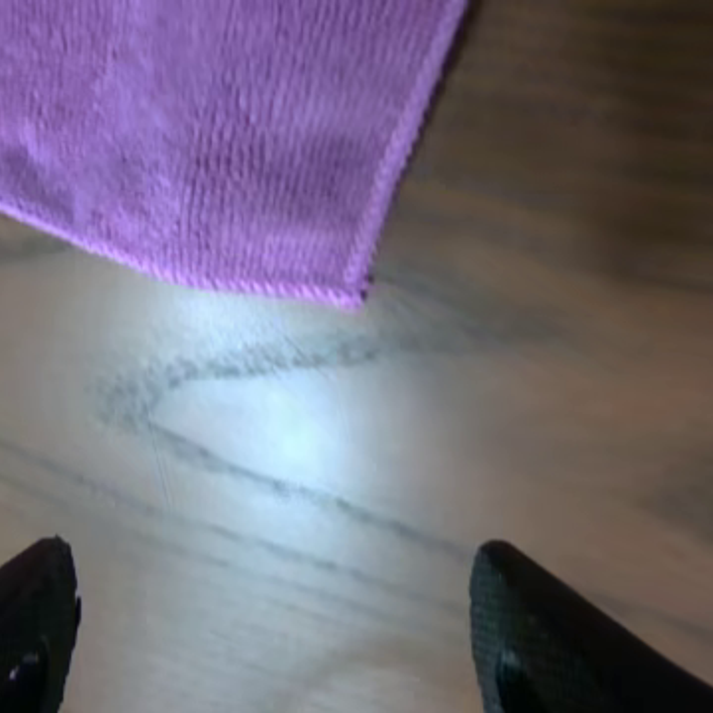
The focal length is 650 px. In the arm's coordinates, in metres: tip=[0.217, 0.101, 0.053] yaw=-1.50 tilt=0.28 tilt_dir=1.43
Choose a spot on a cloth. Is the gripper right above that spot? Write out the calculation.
Cloth: at (183, 129)
Spot straight below the gripper: (344, 401)
Error right in the picture ≈ -0.039 m
Error up in the picture ≈ 0.062 m
Picture right, in the arm's axes = (cos(yaw), sin(yaw)) = (cos(-1.50), sin(-1.50)) = (0.071, -0.997)
Picture up, in the arm's axes = (-sin(yaw), cos(yaw)) = (0.997, 0.071)
Move = error right × picture right + error up × picture up = -0.039 × (0.071, -0.997) + 0.062 × (0.997, 0.071) = (0.059, 0.043) m
New position = tip + move = (0.217, 0.101) + (0.059, 0.043) = (0.276, 0.144) m
Distance to move = √(0.059² + 0.043²) = 0.073 m
Lined up (within 0.02 m)? 0.073 ≥ 0.02, so no
